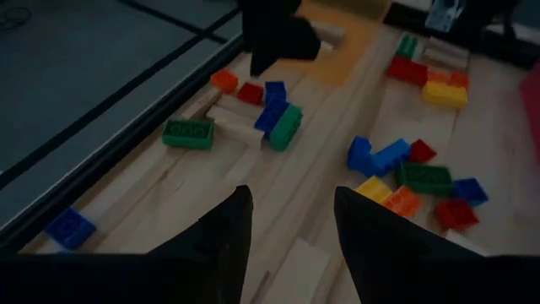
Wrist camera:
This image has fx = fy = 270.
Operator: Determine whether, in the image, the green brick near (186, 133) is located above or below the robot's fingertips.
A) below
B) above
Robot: B) above
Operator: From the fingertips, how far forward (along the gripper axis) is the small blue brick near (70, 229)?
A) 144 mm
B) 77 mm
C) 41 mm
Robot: A) 144 mm
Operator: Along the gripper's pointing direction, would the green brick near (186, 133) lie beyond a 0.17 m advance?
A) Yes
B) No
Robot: A) Yes
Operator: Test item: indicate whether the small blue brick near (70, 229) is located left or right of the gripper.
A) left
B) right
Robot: A) left
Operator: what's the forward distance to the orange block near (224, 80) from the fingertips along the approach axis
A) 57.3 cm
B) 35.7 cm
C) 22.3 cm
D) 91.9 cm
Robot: B) 35.7 cm
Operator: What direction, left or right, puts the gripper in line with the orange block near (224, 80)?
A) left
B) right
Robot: A) left
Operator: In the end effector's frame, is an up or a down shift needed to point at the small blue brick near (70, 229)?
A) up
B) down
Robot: B) down
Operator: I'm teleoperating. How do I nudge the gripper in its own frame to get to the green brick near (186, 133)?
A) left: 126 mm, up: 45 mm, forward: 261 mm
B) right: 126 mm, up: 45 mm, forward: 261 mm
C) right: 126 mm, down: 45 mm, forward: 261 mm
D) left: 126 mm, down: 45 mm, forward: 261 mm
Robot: D) left: 126 mm, down: 45 mm, forward: 261 mm
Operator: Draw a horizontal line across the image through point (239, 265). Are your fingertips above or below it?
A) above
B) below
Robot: A) above
